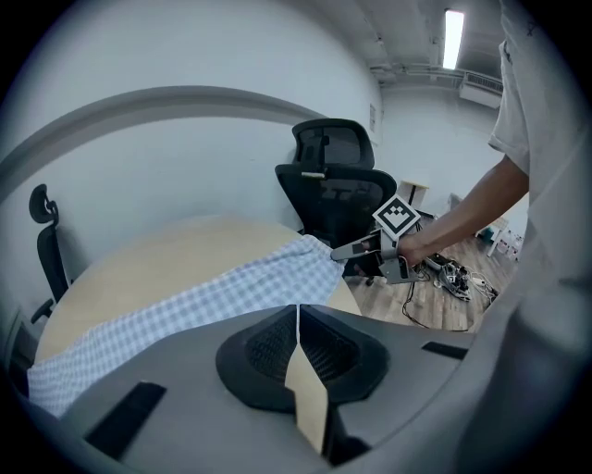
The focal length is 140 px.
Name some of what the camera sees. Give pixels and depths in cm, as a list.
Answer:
- pants [185,301]: 21.0 cm

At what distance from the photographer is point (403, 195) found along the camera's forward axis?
9.208 ft

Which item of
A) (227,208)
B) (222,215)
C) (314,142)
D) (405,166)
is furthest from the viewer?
(405,166)

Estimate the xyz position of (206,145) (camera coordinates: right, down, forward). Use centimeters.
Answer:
(-61.9, -62.6, 76.3)

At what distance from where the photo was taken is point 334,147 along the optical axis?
0.43 m

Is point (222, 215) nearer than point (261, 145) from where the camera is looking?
Yes

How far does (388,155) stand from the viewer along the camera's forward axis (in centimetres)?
273.1

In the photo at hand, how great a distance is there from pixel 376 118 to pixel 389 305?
11.599 ft

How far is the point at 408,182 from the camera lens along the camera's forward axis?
8.380ft

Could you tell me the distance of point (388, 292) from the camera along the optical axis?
3.668ft

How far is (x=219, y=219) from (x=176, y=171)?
0.57 m

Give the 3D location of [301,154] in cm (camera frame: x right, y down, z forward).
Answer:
(1.8, -36.4, 56.2)

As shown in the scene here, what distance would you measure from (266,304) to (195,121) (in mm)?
1143

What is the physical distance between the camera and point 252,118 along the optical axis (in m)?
0.90

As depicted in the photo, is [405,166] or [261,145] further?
[405,166]

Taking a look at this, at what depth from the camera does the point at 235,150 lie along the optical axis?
3.031 feet

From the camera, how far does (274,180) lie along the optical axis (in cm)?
129.4

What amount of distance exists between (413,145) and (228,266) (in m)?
4.00
